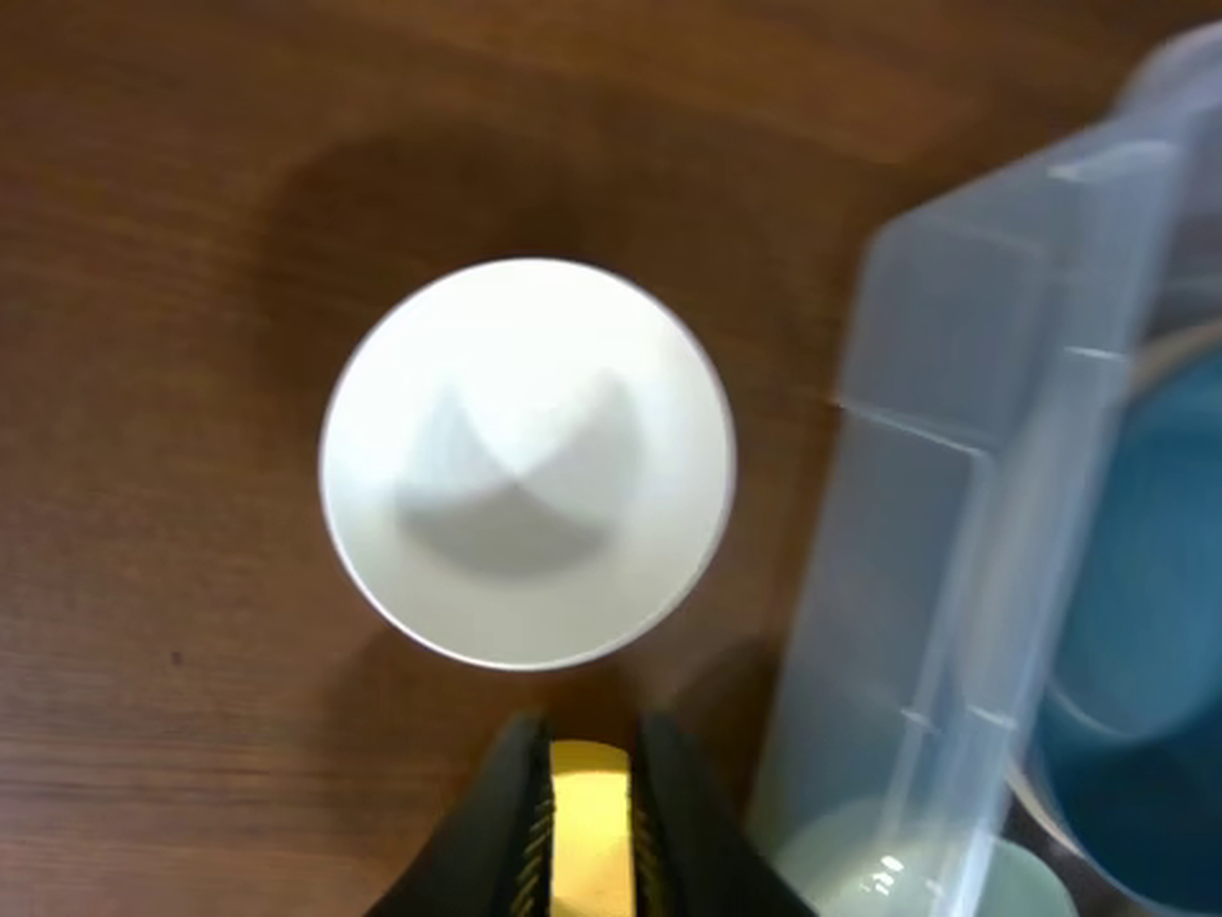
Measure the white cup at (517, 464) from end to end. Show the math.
Actual span ≈ 12.1 cm
Edge pixels: (322, 464), (731, 464)
Span in the image = 731 − 322 = 409 px
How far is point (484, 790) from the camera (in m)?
0.07
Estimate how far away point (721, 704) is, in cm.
31.6
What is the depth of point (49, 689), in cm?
26.6
